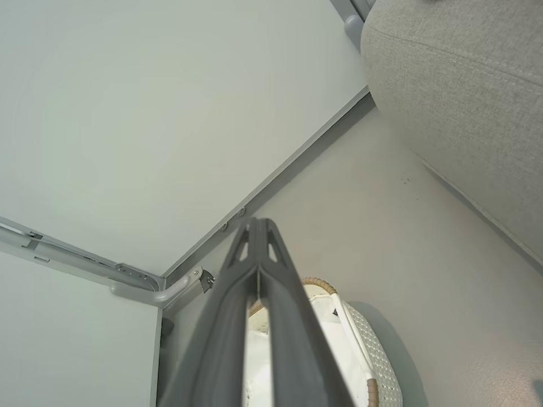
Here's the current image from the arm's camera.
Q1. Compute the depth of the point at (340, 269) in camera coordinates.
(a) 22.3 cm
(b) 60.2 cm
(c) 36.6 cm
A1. b

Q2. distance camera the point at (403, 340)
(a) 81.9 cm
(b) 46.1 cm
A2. b

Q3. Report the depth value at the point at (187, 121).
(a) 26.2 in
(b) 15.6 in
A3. a

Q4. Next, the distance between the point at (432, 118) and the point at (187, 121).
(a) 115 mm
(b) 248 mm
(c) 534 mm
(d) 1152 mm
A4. c

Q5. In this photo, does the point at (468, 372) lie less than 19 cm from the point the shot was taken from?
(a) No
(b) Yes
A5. a

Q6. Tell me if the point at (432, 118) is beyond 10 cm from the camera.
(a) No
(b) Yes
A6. b

